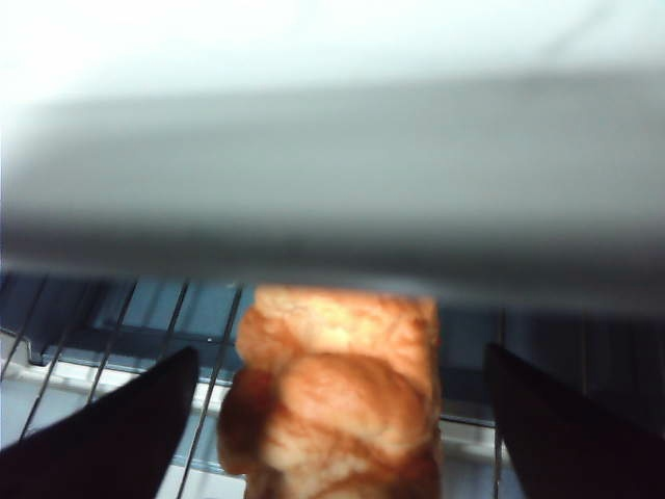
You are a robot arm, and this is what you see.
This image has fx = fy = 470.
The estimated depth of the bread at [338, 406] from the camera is 9.7 cm.
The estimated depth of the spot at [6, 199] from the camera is 12.8 cm.
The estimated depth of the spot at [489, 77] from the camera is 10.5 cm.
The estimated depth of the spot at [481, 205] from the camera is 10.6 cm.
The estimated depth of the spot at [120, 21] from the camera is 11.9 cm.
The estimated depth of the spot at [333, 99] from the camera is 11.1 cm.
